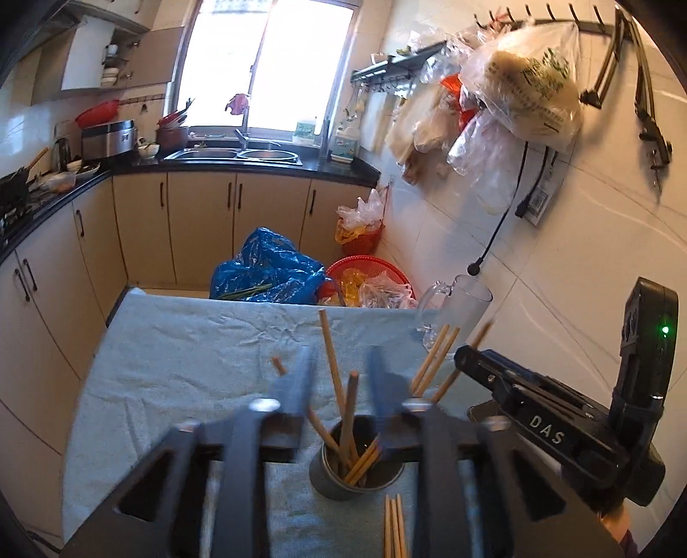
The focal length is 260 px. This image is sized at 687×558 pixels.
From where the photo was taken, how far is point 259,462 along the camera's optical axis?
0.061 metres

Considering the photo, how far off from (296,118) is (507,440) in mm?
1887

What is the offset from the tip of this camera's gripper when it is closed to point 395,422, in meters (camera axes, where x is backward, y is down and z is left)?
(0.051, 0.011, -0.019)

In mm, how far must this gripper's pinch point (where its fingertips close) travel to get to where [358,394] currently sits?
276

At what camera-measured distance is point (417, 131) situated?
2.377 feet

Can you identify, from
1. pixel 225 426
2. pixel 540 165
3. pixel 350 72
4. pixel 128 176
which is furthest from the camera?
pixel 350 72

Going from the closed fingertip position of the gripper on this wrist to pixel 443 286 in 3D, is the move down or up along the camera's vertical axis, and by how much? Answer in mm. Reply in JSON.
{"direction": "up", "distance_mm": 34}

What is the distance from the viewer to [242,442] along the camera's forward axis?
6.6 cm

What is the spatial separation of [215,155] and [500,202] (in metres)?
1.349

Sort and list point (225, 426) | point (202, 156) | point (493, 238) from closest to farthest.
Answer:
1. point (225, 426)
2. point (493, 238)
3. point (202, 156)

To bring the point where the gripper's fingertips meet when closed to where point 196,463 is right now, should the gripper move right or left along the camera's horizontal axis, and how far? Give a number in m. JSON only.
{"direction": "left", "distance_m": 0.045}

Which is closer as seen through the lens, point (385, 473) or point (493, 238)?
point (385, 473)

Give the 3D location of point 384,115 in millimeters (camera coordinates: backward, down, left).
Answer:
(-1130, -872, -222)

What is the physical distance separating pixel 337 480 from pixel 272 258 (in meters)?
0.681

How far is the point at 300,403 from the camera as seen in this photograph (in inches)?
3.46

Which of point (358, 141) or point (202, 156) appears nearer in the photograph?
point (202, 156)

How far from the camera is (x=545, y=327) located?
43.9 cm

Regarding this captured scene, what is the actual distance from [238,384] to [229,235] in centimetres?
110.1

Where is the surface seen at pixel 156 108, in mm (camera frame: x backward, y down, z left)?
(-1094, -1154, 1202)

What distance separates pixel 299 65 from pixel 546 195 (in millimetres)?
1681

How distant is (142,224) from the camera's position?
108.6 cm

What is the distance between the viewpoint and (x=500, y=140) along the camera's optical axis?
1.561 ft

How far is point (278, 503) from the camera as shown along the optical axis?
0.709ft

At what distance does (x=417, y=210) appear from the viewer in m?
0.941

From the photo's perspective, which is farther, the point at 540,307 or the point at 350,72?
the point at 350,72

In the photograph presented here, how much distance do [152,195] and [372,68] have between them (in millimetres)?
1292

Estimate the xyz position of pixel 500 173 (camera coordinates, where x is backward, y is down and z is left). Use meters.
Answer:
(-0.506, -0.271, -0.381)
